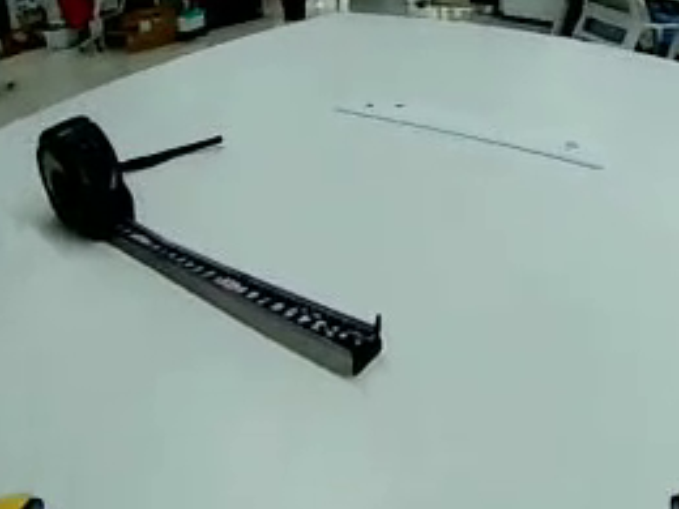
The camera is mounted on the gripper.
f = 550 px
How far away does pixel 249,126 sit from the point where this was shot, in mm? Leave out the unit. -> 584
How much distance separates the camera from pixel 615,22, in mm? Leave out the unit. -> 2413
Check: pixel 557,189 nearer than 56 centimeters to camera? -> yes
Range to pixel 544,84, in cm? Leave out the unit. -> 68.7
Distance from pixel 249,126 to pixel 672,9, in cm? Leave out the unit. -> 295.5
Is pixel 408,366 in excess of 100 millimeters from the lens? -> yes
